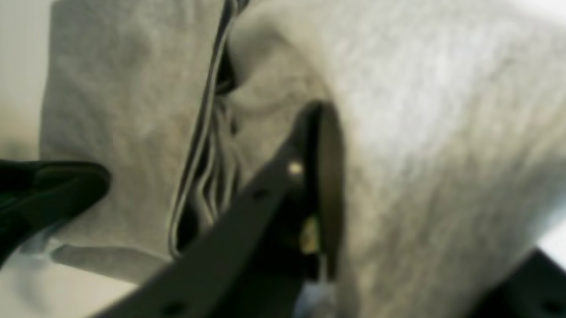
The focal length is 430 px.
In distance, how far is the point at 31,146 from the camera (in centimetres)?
42.7

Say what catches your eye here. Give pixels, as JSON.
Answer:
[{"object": "T-shirt", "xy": [459, 106]}]

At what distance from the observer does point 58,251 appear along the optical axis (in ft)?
1.242

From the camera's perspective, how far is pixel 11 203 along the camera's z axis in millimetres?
317

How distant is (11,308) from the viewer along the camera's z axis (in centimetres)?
40.0

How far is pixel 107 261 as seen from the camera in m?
0.340

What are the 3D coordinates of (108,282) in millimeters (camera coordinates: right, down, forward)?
(-119, 87, 332)

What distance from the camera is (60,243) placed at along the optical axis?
0.376 m

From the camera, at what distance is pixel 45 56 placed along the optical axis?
1.452ft

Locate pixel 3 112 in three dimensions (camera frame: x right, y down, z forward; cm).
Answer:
(-25.9, -4.4, 46.4)

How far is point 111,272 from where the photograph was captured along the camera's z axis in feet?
1.095
